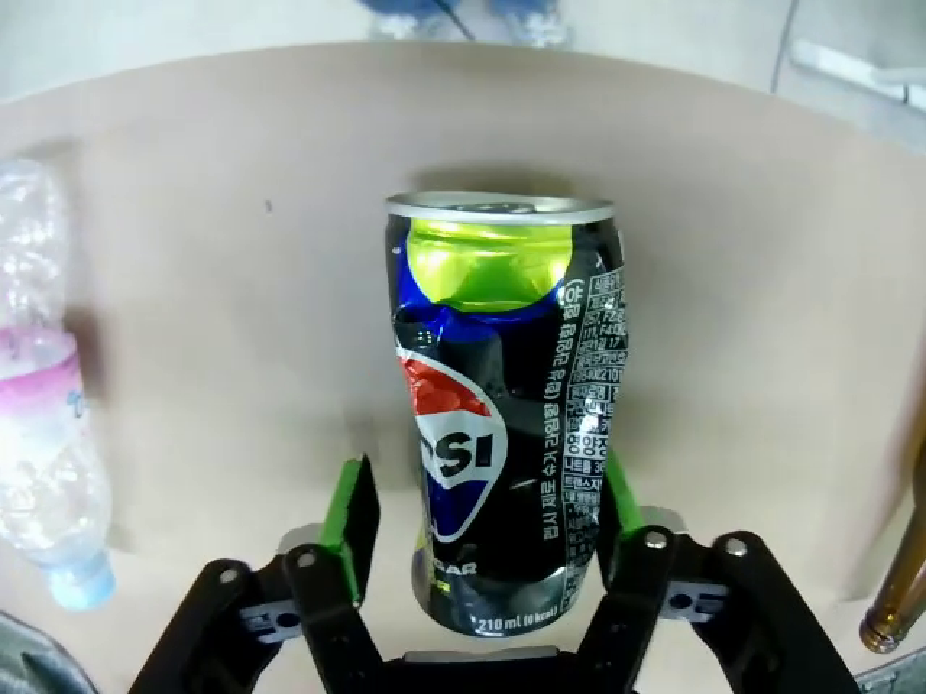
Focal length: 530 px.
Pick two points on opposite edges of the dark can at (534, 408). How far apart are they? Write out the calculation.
Real size ≈ 4.3 cm
Endpoints: (415, 417), (614, 403)
Size in the image = √((614 - 415)² + (417 - 403)²) = 199 px
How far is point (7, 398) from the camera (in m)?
0.119
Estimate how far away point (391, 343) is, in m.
0.152
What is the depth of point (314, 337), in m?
0.152
